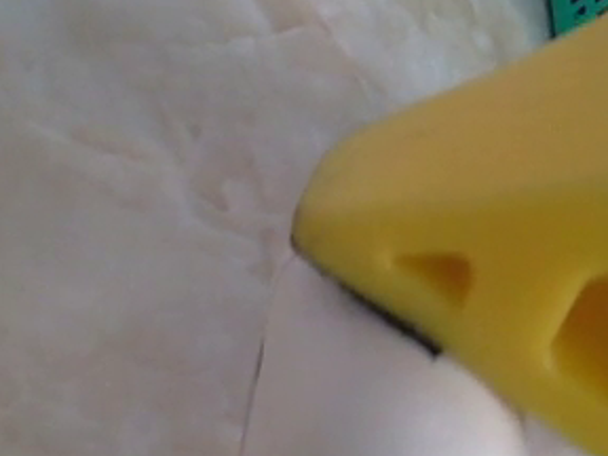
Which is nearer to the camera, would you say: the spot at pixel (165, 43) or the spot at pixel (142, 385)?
The spot at pixel (142, 385).

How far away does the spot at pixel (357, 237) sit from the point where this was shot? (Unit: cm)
6.3 centimeters.

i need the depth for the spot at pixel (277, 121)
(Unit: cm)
26.1 centimeters.

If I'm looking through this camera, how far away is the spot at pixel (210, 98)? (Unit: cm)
24.2 centimeters.

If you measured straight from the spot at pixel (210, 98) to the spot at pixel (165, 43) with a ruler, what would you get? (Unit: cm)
1.9 centimeters.

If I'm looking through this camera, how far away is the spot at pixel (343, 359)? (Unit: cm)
6.4 centimeters.

